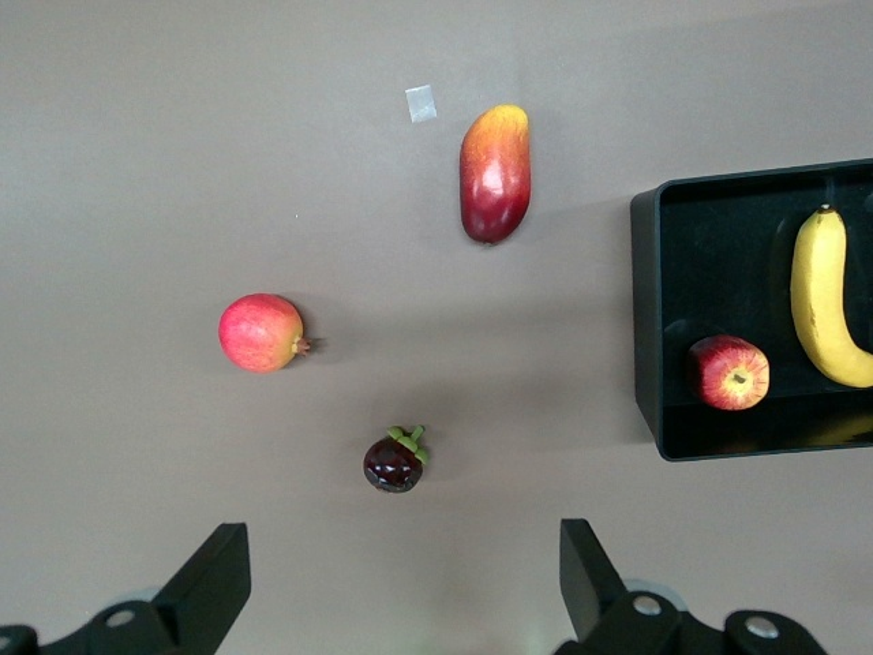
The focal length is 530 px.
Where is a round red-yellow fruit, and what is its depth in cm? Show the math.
Position in the image: (261, 332)
Opposite edges: (221, 346), (301, 319)
Apparent span = √((301 − 221)² + (346 − 319)²) = 84 px
Physical span ≈ 7.8 cm
Distance = focal length × physical span ÷ apparent span = 530 × 7.8 ÷ 84 = 49.2 cm
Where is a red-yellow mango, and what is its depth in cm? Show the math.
Position in the image: (494, 172)
Opposite edges: (495, 107), (495, 243)
Apparent span = 243 − 107 = 136 px
Physical span ≈ 11.7 cm
Distance = focal length × physical span ÷ apparent span = 530 × 11.7 ÷ 136 = 45.6 cm
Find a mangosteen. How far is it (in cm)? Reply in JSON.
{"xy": [396, 463], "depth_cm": 53.1}
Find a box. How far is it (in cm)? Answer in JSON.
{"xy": [652, 343], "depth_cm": 45.7}
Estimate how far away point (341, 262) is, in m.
0.533
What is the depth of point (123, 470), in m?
0.606
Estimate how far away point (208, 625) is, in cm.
12.3
